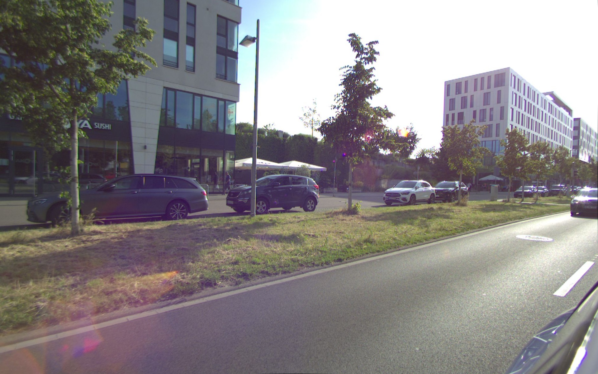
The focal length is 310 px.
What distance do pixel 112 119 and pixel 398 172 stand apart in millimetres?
33075

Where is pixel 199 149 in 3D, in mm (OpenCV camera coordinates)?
(-7030, -2379, 22657)

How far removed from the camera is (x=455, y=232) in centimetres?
931

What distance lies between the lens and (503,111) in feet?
216

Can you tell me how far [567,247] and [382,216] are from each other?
5.68m

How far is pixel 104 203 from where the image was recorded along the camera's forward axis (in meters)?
8.78

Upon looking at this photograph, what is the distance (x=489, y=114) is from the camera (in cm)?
6768

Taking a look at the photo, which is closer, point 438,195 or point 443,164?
point 438,195

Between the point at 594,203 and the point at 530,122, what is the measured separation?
7432 centimetres

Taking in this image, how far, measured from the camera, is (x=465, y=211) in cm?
1452

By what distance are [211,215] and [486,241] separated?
352 inches

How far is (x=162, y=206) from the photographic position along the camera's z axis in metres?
9.69

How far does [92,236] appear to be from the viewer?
662 cm

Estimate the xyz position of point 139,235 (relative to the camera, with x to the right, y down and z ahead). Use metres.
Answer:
(-3.61, 1.16, 7.16)

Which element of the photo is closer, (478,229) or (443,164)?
(478,229)

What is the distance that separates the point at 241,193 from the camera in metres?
12.1

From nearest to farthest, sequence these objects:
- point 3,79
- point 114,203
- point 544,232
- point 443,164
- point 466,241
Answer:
point 3,79 → point 466,241 → point 114,203 → point 544,232 → point 443,164

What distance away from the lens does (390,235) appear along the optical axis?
27.2 feet

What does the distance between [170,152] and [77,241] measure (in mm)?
15941

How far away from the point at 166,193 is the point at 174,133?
12.5 meters

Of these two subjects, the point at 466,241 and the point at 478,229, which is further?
the point at 478,229

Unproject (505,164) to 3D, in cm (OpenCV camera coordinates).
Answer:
(1763, -153, 2586)

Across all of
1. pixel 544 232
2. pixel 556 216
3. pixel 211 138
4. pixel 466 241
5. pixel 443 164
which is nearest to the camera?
pixel 466 241
